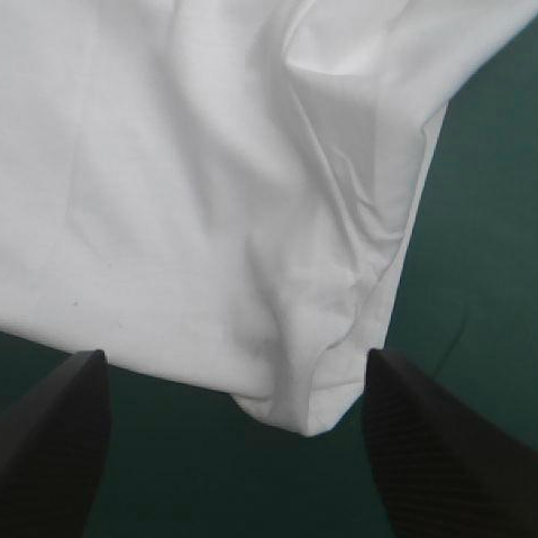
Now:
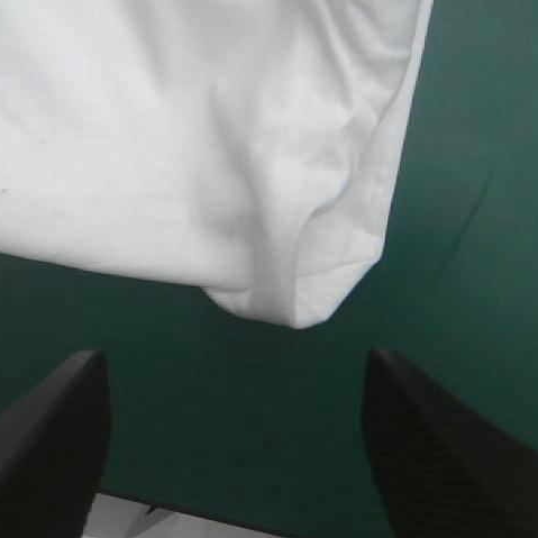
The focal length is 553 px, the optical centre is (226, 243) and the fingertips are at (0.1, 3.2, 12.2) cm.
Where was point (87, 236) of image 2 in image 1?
[140, 344]
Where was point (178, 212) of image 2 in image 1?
[215, 330]
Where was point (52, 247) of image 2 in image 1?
[111, 352]
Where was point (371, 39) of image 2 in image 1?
[374, 227]
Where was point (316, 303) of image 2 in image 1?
[323, 415]
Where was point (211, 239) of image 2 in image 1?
[241, 355]
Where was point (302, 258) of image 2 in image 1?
[314, 380]
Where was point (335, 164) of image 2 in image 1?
[344, 312]
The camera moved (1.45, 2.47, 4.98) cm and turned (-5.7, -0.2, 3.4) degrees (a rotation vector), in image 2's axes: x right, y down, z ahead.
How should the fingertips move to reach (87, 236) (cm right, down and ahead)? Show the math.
Same point in image 1: (140, 344)
Lens distortion: small
Corrected for the turn = (140, 344) rotated by (5.7, 0.2, -3.4) degrees = (148, 293)
Parallax in x = 148 - 87 = 61 px
Pixels from centre = 148 - 226 = -78 px
Depth = (focal length · move right - pixels from centre · move ahead) / parallax = (553 · 1.45 - (-78) · 4.98) / 61 = (801.85 - (-388.44)) / 61 = 1190.29 / 61 = 19.5 cm
Right of the camera = (x - centre x) · depth / focal length = (87 - 226) · 19.5 / 553 = -4.9 cm
Down from the camera = (y - centre y) · depth / focal length = (236 - 243) · 19.5 / 553 = -0.2 cm
Offset = (right, down, depth) - fingertips = (-4.9, -0.2, 19.5) - (0.1, 3.2, 12.2) = (-5.0, -3.4, 7.3) cm
Between the fingers? no
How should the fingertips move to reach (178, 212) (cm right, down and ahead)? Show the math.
Same point in image 1: (215, 330)
Lens distortion: small
Corrected for the turn = (215, 330) rotated by (5.7, 0.2, -3.4) degrees = (221, 275)
Parallax in y = 275 - 212 = 63 px
Pixels from centre = 275 - 243 = 32 px
Depth = (focal length · move down - pixels from centre · move ahead) / parallax = (553 · 2.47 - 32 · 4.98) / 63 = (1365.91 - 159.36) / 63 = 1206.55 / 63 = 19.2 cm
Right of the camera = (x - centre x) · depth / focal length = (178 - 226) · 19.2 / 553 = -1.7 cm
Down from the camera = (y - centre y) · depth / focal length = (212 - 243) · 19.2 / 553 = -1.1 cm
Offset = (right, down, depth) - fingertips = (-1.7, -1.1, 19.2) - (0.1, 3.2, 12.2) = (-1.8, -4.3, 7.0) cm
Between the fingers? no
